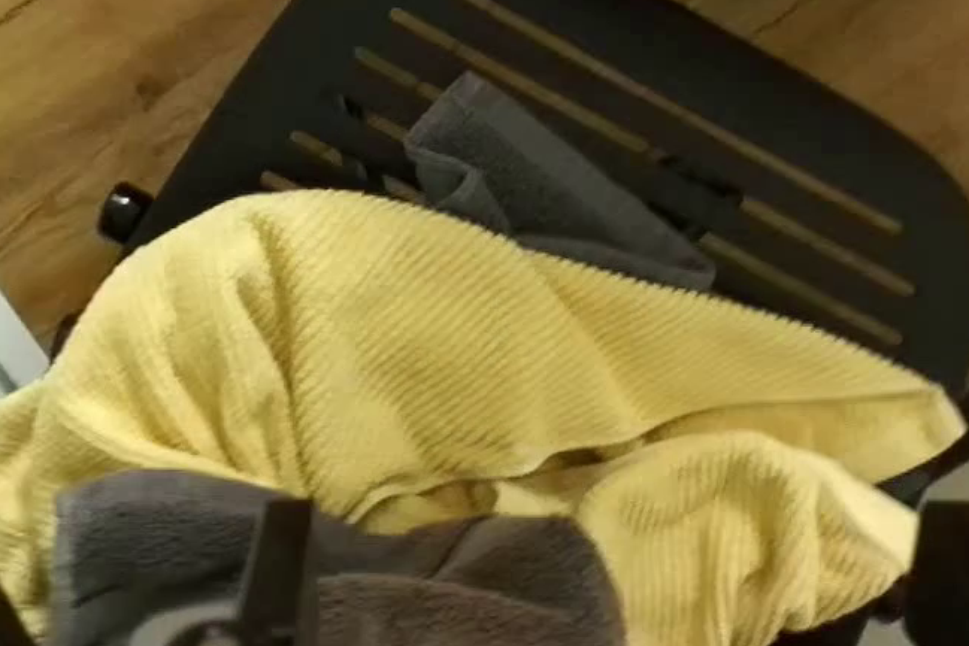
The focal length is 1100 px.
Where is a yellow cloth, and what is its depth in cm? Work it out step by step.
Position in the image: (338, 354)
Opposite edges: (19, 389), (899, 505)
Size in the image = √((899 − 19)² + (505 − 389)²) = 888 px
Real size ≈ 45.5 cm
Distance = focal length × real size ÷ size in the image = 1100 × 45.5 ÷ 888 = 56.4 cm
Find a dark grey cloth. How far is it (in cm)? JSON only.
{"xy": [505, 175], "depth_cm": 58.4}
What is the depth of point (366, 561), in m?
0.49
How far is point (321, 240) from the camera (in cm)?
51.6
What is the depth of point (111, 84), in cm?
106.6
